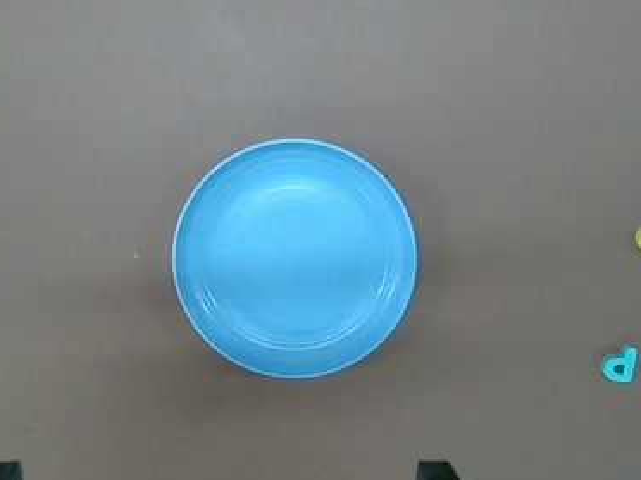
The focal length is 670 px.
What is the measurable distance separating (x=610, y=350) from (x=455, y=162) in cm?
21.3

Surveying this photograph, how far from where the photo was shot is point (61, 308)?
558 millimetres

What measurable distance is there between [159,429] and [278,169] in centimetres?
25.2

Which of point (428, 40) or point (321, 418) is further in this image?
point (321, 418)

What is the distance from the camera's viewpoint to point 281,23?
53.3 cm

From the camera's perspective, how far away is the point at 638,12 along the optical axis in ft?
1.81

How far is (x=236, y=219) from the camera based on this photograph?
54.9 cm

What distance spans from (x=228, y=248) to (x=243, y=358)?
93 millimetres

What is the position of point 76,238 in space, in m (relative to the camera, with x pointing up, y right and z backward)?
(0.001, -0.206, -0.549)

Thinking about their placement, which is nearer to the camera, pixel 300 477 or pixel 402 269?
pixel 402 269

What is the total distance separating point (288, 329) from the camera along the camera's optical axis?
0.57 m

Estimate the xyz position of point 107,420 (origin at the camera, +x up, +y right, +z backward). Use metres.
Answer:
(-0.159, -0.188, -0.577)

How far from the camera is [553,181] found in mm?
569

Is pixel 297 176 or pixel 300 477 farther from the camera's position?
pixel 300 477

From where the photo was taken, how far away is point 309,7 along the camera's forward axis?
53.3 centimetres

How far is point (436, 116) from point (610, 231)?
0.18 metres

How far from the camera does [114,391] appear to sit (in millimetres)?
573

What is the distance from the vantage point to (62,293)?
0.56m

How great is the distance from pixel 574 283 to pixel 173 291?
340mm

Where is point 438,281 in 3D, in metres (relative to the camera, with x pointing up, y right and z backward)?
(-0.035, 0.098, -0.576)

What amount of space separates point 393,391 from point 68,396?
0.28 metres
